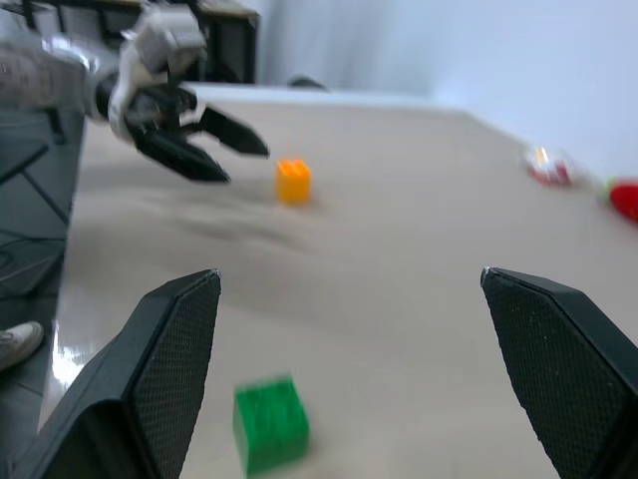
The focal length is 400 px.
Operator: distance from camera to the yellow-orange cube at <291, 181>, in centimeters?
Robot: 41.1 centimeters
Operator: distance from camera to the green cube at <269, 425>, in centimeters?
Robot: 18.5 centimeters
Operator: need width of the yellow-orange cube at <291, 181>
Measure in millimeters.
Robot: 39 millimeters
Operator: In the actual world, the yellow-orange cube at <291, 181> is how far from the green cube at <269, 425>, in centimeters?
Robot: 27.0 centimeters
